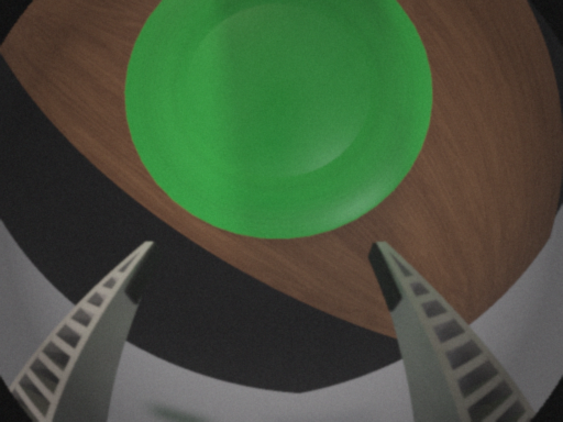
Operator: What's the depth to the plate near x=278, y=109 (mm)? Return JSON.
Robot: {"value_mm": 121}
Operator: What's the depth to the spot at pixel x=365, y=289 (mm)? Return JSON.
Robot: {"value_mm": 219}
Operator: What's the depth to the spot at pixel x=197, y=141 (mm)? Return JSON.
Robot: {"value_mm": 129}
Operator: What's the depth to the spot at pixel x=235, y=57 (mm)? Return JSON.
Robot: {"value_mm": 102}
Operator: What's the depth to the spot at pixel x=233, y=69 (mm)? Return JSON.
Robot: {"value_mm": 106}
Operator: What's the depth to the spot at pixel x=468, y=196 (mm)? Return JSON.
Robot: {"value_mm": 156}
